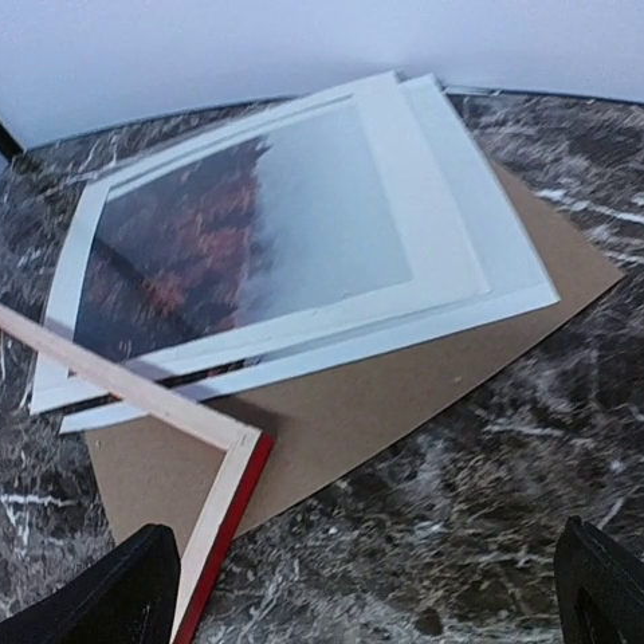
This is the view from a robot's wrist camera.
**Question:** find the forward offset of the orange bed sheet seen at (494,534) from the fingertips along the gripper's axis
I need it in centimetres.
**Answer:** This photo doesn't show any orange bed sheet.

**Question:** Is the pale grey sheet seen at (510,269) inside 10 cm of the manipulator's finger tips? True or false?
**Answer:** false

